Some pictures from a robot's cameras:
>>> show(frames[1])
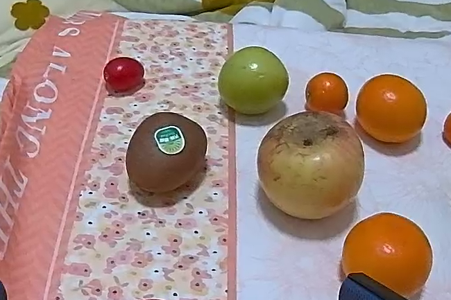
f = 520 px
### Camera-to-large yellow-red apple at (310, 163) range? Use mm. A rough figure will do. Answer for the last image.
The large yellow-red apple at (310, 163) sits about 311 mm away.

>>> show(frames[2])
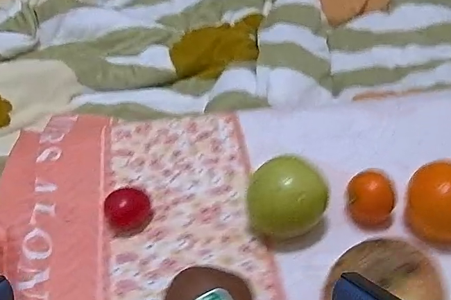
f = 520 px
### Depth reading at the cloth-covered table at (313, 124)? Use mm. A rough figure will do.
Around 439 mm.

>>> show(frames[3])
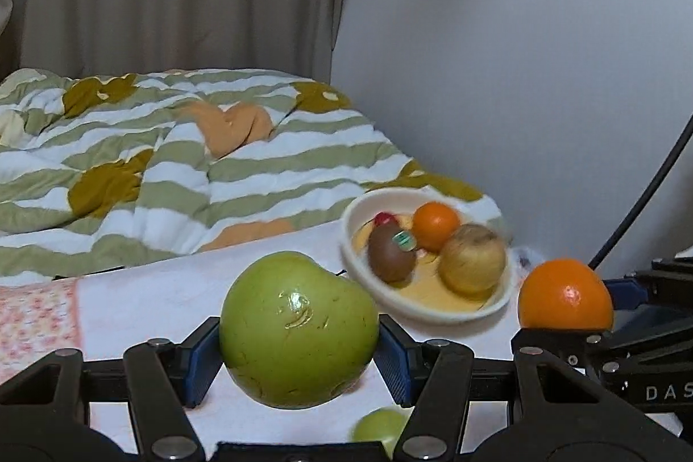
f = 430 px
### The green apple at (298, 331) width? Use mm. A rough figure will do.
I'd estimate 50 mm.

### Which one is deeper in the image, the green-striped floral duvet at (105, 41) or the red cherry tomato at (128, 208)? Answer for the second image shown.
The green-striped floral duvet is further away.

